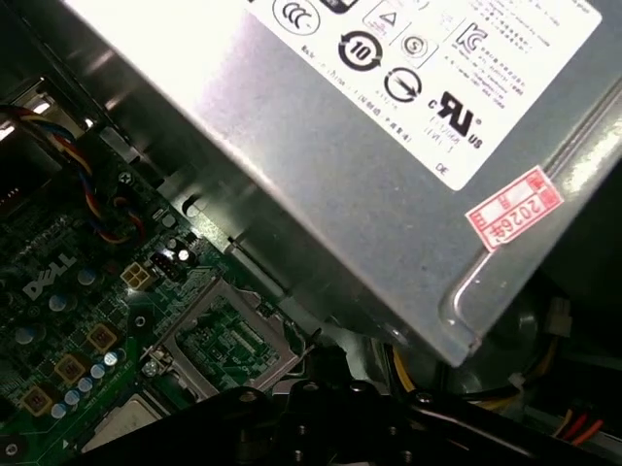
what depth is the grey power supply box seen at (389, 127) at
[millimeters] 57 mm
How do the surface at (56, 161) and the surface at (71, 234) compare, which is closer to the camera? the surface at (56, 161)
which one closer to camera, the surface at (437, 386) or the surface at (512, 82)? the surface at (512, 82)
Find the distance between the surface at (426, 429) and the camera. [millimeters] 98 mm
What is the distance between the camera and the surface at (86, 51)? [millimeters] 75 mm
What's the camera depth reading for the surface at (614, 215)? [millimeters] 140 mm
